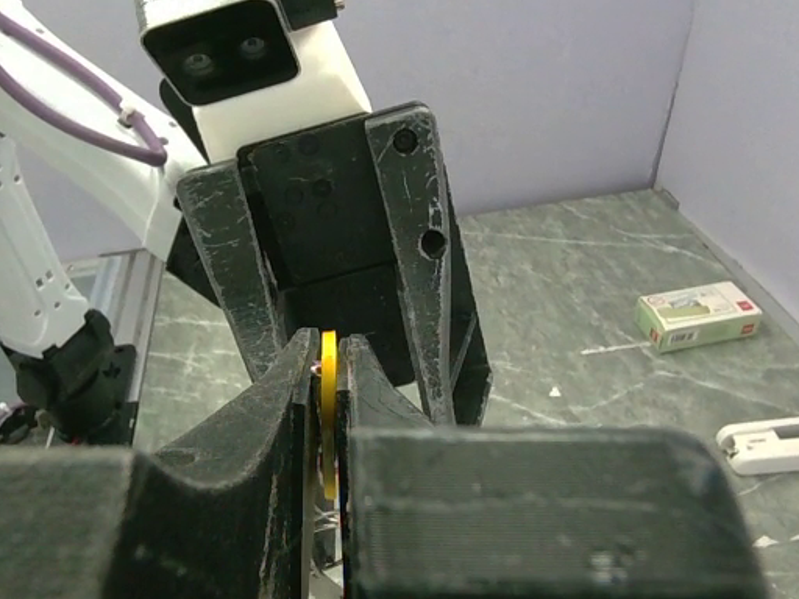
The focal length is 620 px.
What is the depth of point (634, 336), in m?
0.67
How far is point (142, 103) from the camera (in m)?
0.35
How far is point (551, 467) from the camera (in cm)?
3.4
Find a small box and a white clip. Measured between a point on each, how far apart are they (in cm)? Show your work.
Small box: at (709, 314), depth ~ 64.1 cm
White clip: at (795, 443), depth ~ 52.8 cm
Gap across the image ~ 10.4 cm
Depth gap = 64.1 - 52.8 = 11.3 cm
Total distance = sqrt(gap across the image**2 + depth gap**2) = sqrt(10.4**2 + 11.3**2) = 15.4 cm
